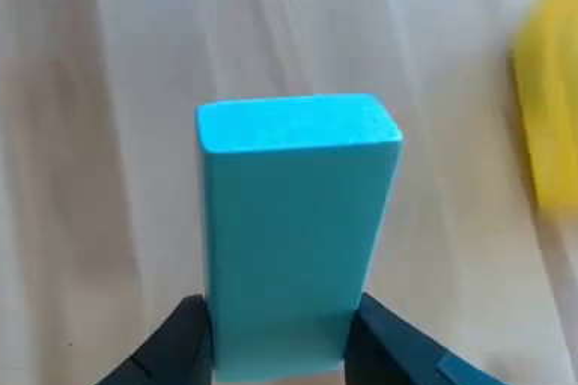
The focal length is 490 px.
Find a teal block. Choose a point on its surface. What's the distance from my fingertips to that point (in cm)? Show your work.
Where the fingertips would meet: pixel (274, 316), depth ≈ 10.9 cm
Teal block: pixel (301, 151), depth ≈ 6.9 cm
Ahead = object depth − fingertip depth = 6.9 − 10.9 = -4.0 cm
Right of the fingertips ≈ 0.0 cm
Down from the fingertips ≈ -3.0 cm
Total distance = √(ahead² + right² + down²) = √((-4.0)² + 0.0² + (-3.0)²) = 5.0 cm
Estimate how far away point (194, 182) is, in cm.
20.1
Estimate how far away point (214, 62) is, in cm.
21.2
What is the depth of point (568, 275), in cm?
22.2
